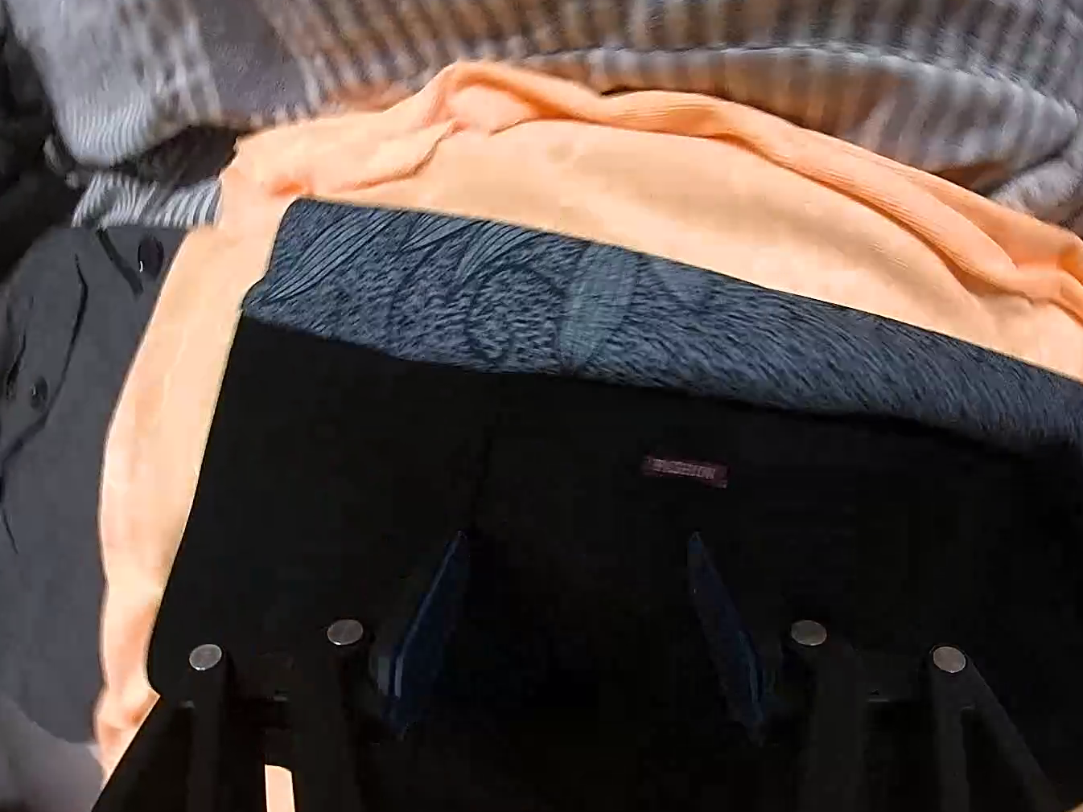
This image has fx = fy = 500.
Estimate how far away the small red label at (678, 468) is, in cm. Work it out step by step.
Physical span ≈ 2.4 cm
Opposite edges: (643, 463), (727, 477)
Apparent span = √((727 − 643)² + (477 − 463)²) = 85 px
Distance = focal length × physical span ÷ apparent span = 500 × 2.4 ÷ 85 = 14.1 cm
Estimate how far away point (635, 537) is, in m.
0.13
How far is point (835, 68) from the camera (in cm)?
12.2
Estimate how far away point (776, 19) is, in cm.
11.5
